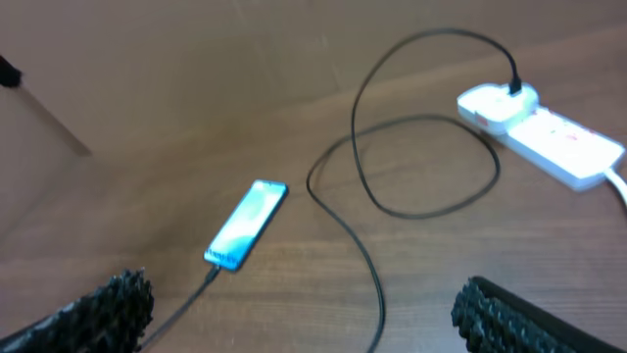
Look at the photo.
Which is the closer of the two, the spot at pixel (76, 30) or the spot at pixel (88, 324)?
the spot at pixel (88, 324)
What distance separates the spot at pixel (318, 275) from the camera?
roughly 39.2 centimeters
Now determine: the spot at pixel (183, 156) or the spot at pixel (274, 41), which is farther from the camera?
the spot at pixel (183, 156)
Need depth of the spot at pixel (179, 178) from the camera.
roughly 68.3 centimeters
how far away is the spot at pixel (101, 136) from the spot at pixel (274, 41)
roughly 63.9 centimeters
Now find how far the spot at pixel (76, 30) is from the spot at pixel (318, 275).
roughly 76.0 centimeters
